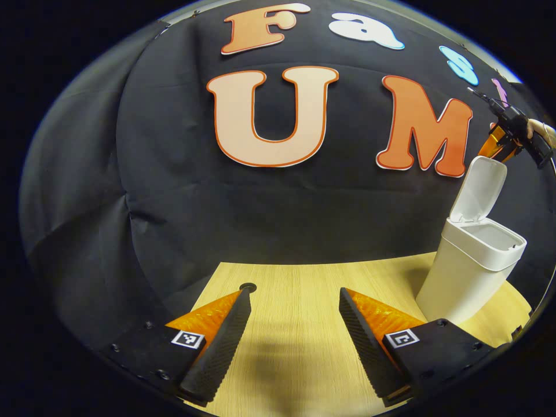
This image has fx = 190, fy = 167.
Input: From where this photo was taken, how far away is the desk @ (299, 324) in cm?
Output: 40.3
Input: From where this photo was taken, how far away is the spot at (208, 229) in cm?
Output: 56.5
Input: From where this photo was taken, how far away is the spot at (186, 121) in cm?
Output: 41.6
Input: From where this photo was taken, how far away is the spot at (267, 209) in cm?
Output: 53.2
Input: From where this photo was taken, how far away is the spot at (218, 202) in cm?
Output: 52.7
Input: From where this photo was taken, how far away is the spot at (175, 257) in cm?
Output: 53.0
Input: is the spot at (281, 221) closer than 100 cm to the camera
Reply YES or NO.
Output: YES.
